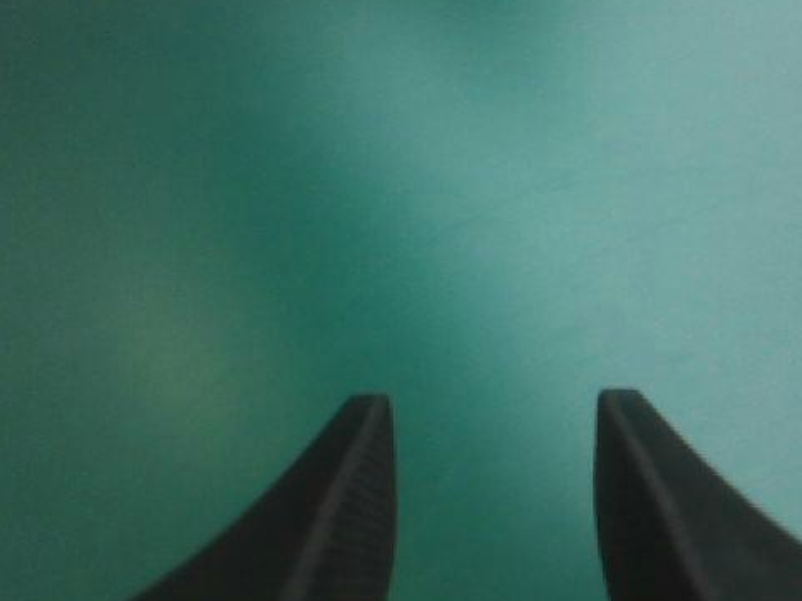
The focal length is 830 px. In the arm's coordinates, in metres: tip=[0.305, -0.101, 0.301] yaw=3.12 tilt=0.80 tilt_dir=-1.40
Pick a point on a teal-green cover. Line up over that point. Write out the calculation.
Teal-green cover: pixel (461, 173)
Where the gripper would land: (611, 545)
Error right in the image ≈ -0.058 m
Error up in the image ≈ 0.171 m
Image right, in the arm's axes = (cos(yaw), sin(yaw)) = (cos(3.12), sin(3.12)) = (-1.000, 0.022)
Image up, in the arm's axes = (-sin(yaw), cos(yaw)) = (-0.022, -1.000)
Move = error right * image right + error up * image up = -0.058 * (-1.000, 0.022) + 0.171 * (-0.022, -1.000) = (0.054, -0.172) m
Goal = tip + move = (0.305, -0.101) + (0.054, -0.172) = (0.359, -0.273) m
Length of the move = sqrt(0.054^2 + (-0.172)^2) = 0.180 m
Lined up before moving (within 0.02 m)? 0.180 >= 0.02, so no
